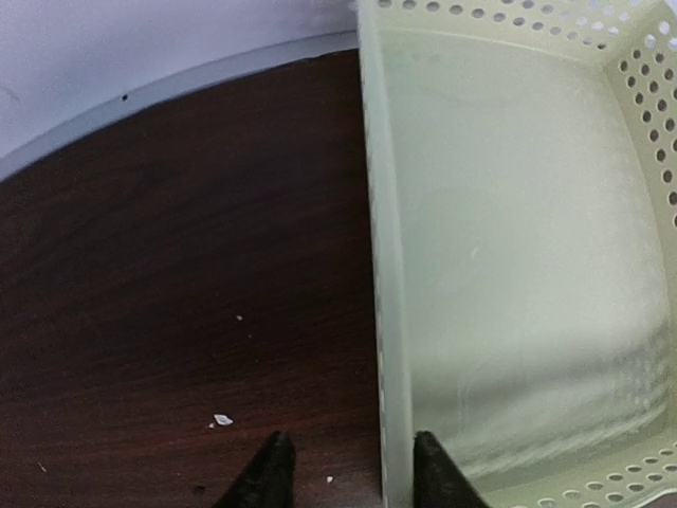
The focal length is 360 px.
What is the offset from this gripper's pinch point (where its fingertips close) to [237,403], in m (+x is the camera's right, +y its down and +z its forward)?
(-0.050, 0.009, 0.052)

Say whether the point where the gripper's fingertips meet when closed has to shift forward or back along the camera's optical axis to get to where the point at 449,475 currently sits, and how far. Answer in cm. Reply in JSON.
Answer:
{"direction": "back", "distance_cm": 2.7}

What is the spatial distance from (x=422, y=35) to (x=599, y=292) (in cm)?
19.6

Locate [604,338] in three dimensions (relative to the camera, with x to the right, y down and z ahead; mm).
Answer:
(150, 43, 167)

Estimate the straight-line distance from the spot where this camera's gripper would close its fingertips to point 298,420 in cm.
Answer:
5.9

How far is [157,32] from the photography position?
0.507 feet

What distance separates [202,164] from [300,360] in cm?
10.9

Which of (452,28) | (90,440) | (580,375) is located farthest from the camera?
(452,28)

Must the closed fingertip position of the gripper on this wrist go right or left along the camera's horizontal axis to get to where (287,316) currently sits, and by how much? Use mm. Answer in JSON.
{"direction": "left", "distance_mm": 28}

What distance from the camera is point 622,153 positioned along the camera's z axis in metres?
0.185

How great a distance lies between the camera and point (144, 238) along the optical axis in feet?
0.517

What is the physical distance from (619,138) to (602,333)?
0.447 ft

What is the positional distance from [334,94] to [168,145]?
95 mm

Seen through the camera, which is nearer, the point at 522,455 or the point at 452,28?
the point at 522,455

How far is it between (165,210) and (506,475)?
0.221 meters

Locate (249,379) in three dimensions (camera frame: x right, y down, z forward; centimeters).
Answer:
(-4.4, 5.1, 14.8)

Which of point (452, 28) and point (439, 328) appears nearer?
point (439, 328)

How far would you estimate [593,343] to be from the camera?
0.545ft

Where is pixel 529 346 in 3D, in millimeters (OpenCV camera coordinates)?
(93, 42, 163)

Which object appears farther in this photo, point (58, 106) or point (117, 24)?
point (58, 106)

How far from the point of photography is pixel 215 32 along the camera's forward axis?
0.560 ft

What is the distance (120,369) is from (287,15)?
217 mm

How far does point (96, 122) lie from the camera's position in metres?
0.175

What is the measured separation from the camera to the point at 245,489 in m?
0.063

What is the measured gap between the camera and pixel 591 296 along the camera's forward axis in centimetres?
17.1

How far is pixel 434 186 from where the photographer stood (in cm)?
17.9

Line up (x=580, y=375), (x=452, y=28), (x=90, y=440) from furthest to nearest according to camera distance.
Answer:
1. (x=452, y=28)
2. (x=580, y=375)
3. (x=90, y=440)
